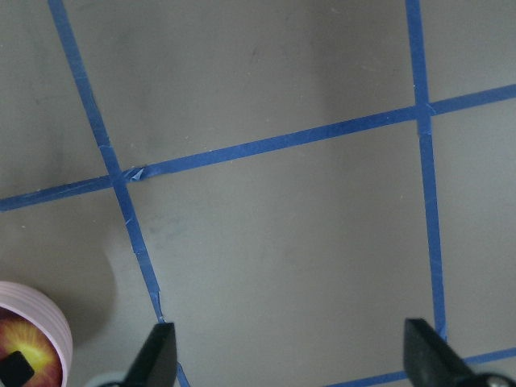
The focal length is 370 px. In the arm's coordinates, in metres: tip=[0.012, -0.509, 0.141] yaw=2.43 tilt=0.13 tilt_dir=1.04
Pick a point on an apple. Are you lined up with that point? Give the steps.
Apple: pixel (20, 334)
Going straight down, the gripper lands at: (271, 226)
Offset right in the image ≈ -0.183 m
Offset up in the image ≈ -0.062 m
Image right, in the arm's axes = (cos(yaw), sin(yaw)) = (cos(2.43), sin(2.43)) = (-0.757, 0.653)
Image up, in the arm's axes = (-sin(yaw), cos(yaw)) = (-0.653, -0.757)
Move = offset right × image right + offset up × image up = -0.183 × (-0.757, 0.653) + (-0.062) × (-0.653, -0.757) = (0.179, -0.073) m
Target = tip + move = (0.012, -0.509) + (0.179, -0.073) = (0.191, -0.582) m
Distance to move = √(0.179² + (-0.073)²) = 0.193 m
Lined up (within 0.02 m)? 0.193 ≥ 0.02, so no
